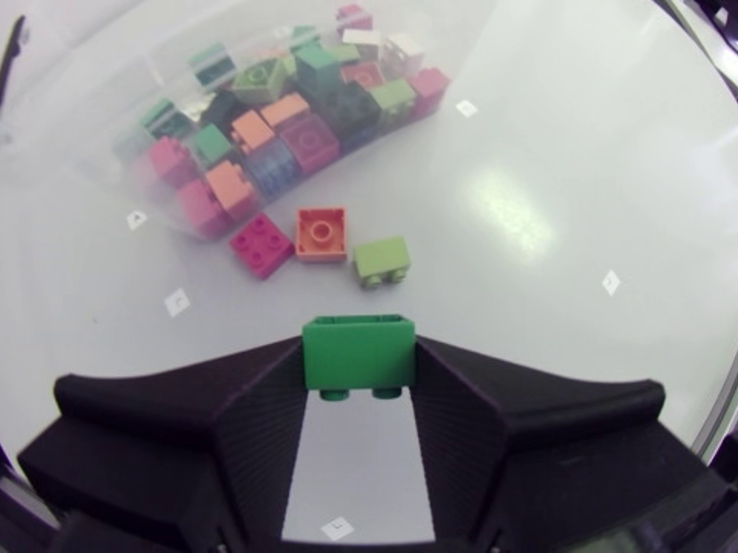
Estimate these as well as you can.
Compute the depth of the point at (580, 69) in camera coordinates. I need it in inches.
11.6 inches
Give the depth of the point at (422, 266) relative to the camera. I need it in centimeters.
23.8 centimeters
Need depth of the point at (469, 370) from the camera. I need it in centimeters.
7.0 centimeters
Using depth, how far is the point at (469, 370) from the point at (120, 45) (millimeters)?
508 millimeters
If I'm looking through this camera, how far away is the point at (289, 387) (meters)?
0.079 meters
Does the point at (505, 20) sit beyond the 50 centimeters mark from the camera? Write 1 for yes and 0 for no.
0
